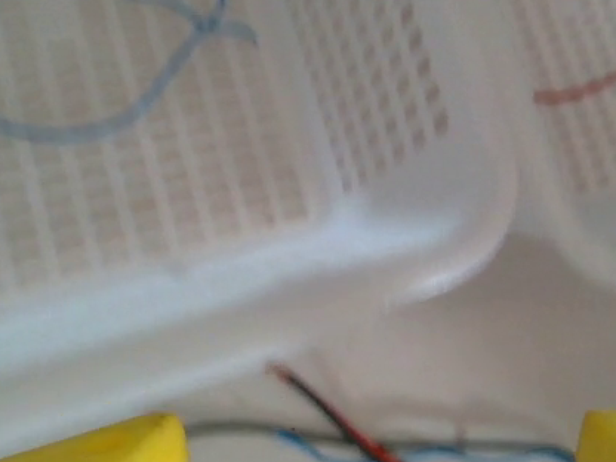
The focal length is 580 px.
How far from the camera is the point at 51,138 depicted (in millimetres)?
257

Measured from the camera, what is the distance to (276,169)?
0.897ft

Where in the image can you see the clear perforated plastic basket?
(385, 168)

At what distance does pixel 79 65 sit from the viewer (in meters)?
0.265

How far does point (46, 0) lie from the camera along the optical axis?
26.7cm

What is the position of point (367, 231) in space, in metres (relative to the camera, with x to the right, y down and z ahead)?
(0.026, 0.000, 0.248)

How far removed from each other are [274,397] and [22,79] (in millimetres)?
173

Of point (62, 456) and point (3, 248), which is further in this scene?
point (3, 248)

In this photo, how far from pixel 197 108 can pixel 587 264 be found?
180 mm

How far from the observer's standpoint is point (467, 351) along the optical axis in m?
0.279

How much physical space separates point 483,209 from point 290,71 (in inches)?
5.36

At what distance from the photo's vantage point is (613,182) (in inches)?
12.12

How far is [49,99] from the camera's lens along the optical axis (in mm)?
260

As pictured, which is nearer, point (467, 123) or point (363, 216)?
point (467, 123)

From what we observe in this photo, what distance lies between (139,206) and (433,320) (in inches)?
5.67

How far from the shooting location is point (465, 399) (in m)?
0.274

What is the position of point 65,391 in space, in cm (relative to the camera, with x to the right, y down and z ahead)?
(-5.8, 3.9, 14.8)
